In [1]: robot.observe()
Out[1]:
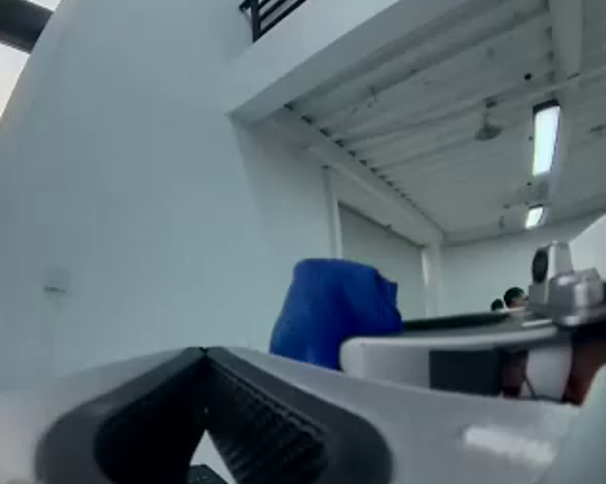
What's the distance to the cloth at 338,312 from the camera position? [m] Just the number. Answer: 0.155
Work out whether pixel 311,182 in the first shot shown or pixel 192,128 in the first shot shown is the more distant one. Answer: pixel 311,182 in the first shot shown
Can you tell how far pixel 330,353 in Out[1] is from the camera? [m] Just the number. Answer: 0.153
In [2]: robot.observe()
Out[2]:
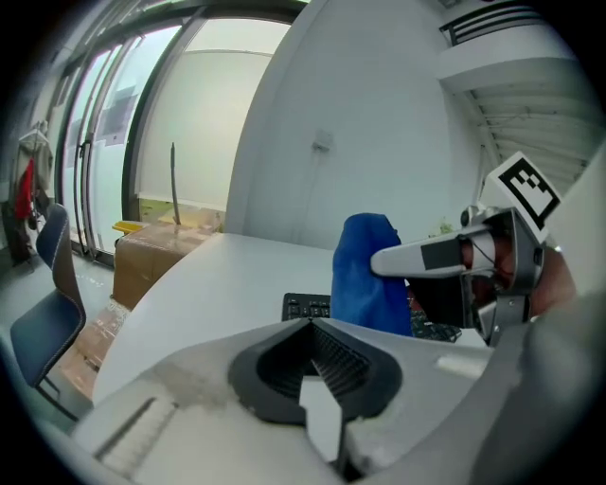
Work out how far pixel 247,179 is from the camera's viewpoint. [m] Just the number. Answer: 0.577
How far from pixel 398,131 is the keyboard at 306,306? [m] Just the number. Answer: 1.048
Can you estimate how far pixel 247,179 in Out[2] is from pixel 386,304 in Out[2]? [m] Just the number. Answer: 0.670
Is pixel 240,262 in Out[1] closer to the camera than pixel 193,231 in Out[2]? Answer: no
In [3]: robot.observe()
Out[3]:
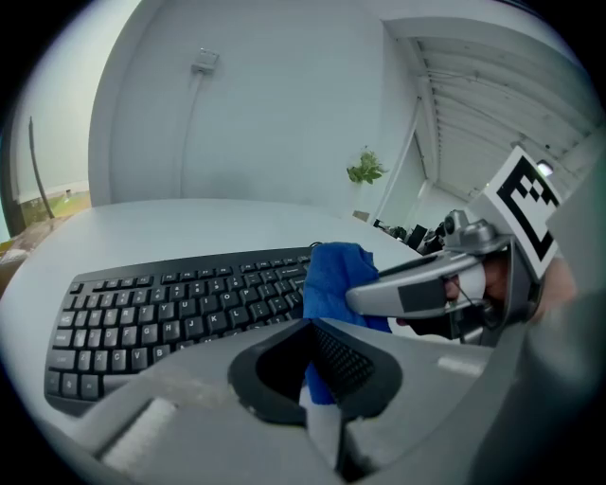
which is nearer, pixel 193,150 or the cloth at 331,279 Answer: cloth at 331,279
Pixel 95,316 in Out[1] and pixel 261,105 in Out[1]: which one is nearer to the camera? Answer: pixel 95,316 in Out[1]
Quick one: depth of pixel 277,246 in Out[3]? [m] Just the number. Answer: 0.272
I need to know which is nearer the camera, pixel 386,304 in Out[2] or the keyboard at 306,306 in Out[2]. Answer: pixel 386,304 in Out[2]
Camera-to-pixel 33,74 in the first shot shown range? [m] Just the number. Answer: 0.714
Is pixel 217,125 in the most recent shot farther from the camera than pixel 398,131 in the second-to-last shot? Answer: no
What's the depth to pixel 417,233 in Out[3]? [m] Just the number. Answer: 3.579
